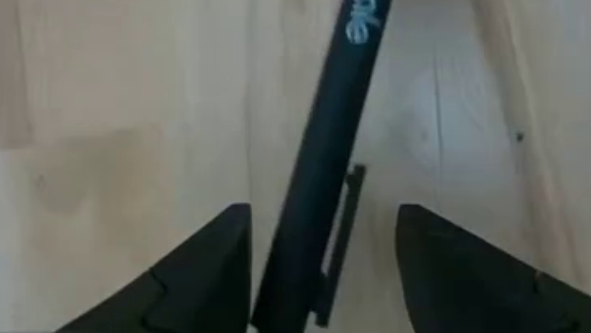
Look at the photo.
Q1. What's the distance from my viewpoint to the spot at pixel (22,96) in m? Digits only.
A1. 0.121

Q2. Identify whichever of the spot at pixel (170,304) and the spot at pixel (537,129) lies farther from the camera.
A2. spot at pixel (537,129)

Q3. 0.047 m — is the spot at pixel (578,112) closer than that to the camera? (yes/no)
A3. no

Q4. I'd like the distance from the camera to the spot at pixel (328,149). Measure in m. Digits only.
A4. 0.100

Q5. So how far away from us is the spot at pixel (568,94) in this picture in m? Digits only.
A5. 0.116

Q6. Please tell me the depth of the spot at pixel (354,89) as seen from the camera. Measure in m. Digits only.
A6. 0.101

